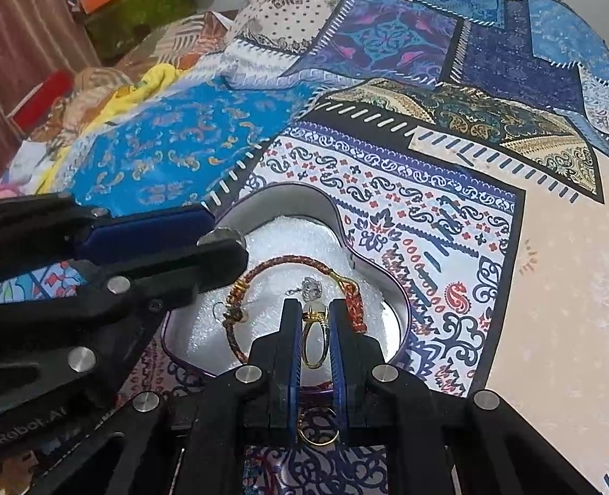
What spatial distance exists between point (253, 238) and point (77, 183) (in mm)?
226

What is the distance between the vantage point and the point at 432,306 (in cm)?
15.5

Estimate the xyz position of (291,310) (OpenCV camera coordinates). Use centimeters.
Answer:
(-0.5, 2.2, 11.2)

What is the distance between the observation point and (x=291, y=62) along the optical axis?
40.5cm

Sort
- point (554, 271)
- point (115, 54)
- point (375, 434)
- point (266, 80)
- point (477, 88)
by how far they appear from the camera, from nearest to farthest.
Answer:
point (375, 434)
point (554, 271)
point (477, 88)
point (266, 80)
point (115, 54)

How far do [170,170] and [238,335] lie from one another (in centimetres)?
16.5

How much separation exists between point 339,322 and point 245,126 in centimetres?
21.2

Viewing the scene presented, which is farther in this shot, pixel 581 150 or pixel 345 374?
pixel 581 150

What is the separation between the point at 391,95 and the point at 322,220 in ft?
0.503

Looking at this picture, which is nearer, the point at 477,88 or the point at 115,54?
the point at 477,88

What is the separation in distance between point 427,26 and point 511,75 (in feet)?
0.472

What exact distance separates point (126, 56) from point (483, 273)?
1.295 m

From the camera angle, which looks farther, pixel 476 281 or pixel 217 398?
pixel 476 281

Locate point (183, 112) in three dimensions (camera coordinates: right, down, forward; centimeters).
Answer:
(-11.6, -12.8, 28.1)

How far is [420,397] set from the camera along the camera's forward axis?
6.9 centimetres

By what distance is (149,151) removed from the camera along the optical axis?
24.7cm

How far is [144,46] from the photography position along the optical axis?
91.5 cm

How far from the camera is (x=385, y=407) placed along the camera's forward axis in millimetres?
71

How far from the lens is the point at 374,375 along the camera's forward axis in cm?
7.8

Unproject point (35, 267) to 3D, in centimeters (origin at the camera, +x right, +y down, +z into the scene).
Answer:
(-10.8, 1.0, 10.0)

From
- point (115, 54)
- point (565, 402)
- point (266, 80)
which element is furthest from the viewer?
point (115, 54)

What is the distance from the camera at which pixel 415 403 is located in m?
0.067

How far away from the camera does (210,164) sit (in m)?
0.246
